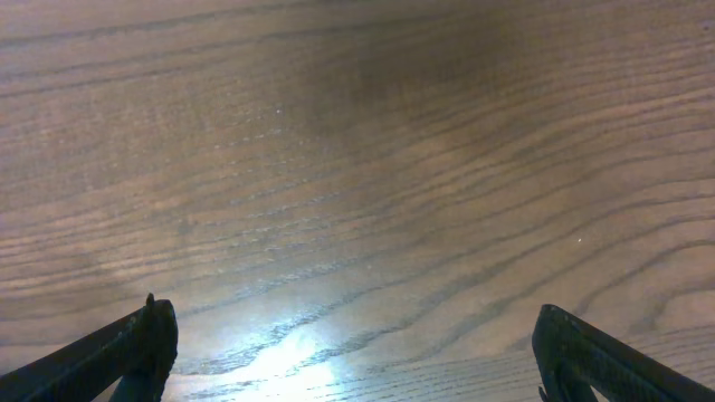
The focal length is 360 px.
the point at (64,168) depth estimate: 216 mm
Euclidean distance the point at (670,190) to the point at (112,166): 316 mm
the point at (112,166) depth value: 214 mm
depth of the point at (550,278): 199 mm
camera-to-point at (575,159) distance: 197 mm
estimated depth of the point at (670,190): 194 mm
